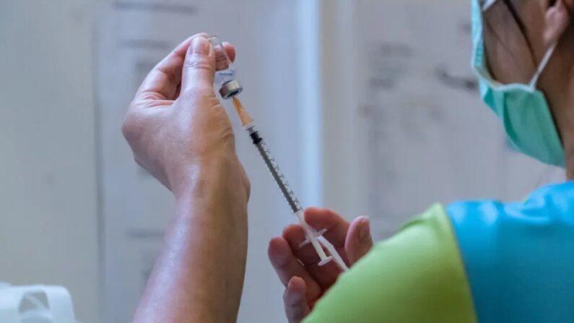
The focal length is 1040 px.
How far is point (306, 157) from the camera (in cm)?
81.5
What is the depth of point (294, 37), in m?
0.81
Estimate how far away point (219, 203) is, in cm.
57.5
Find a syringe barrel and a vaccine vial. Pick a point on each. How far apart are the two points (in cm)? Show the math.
Syringe barrel: pixel (274, 169), depth: about 64.5 cm
Vaccine vial: pixel (224, 71), depth: about 62.8 cm
Offset across the image: about 6.6 cm
Depth offset = 64.5 - 62.8 = 1.7 cm
Total distance = sqrt(offset across the image^2 + depth offset^2) = sqrt(6.6^2 + 1.7^2) = 6.8 cm
